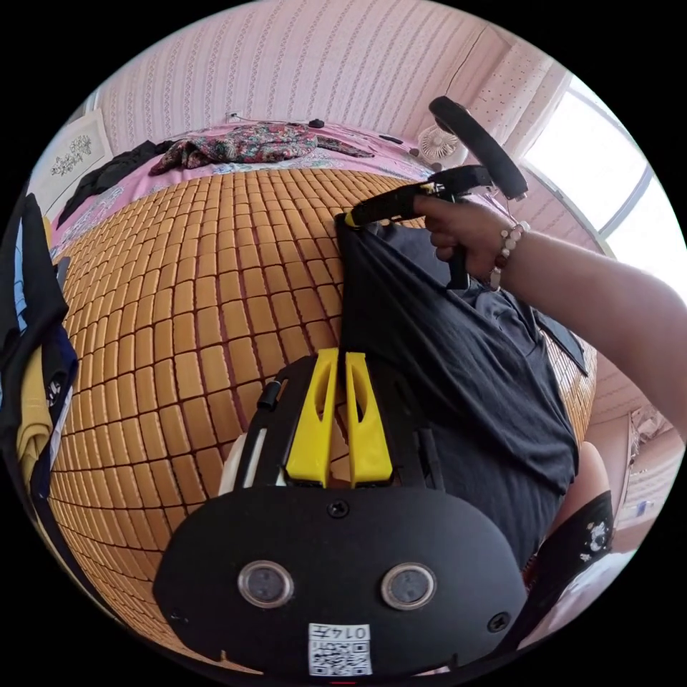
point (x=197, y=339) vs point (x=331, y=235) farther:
Point (x=331, y=235).
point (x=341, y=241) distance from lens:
256 mm.
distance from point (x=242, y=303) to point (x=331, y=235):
169 mm.
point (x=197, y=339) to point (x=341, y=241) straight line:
216 mm.
